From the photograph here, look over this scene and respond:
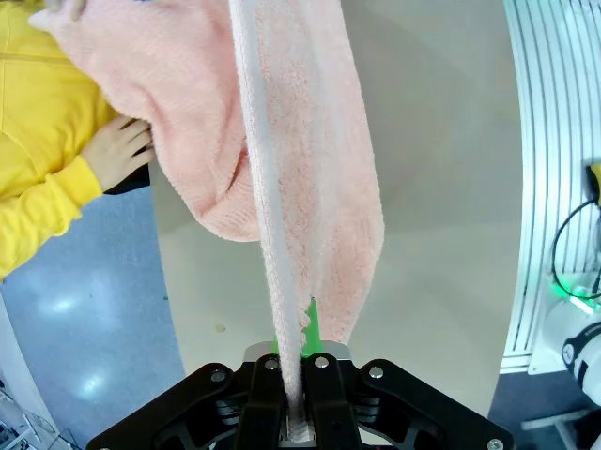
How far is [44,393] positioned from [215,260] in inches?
128.78

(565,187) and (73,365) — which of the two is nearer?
(565,187)

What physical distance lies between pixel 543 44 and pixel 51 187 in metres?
0.890

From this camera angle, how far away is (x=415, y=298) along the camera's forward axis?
1.620 ft

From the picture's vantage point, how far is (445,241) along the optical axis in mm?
466

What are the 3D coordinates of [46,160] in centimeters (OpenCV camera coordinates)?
(-35.6, -9.8, 37.9)

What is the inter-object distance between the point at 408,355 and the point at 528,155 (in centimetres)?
42.9

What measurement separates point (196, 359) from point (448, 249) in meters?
0.500

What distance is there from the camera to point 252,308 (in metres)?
0.560

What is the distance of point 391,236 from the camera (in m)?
0.482

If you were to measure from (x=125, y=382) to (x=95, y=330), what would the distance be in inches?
16.24

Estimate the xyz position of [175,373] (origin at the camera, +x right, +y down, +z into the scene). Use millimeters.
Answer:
(-731, 842, 1790)

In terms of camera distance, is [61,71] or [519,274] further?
[519,274]

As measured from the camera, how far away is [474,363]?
1.622 ft

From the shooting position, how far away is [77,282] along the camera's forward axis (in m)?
1.828

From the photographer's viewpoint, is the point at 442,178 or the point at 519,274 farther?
the point at 519,274

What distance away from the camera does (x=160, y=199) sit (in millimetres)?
557

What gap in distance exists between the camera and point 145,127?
484 millimetres

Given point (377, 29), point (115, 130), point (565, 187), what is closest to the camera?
point (377, 29)

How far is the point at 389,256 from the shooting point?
489 mm

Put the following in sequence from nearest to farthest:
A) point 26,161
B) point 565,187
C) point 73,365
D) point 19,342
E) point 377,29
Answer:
point 26,161 < point 377,29 < point 565,187 < point 73,365 < point 19,342

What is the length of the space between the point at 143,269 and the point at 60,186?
4.496 ft

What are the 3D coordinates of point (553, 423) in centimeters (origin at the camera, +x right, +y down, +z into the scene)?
(152.4, 116.1, 138.6)
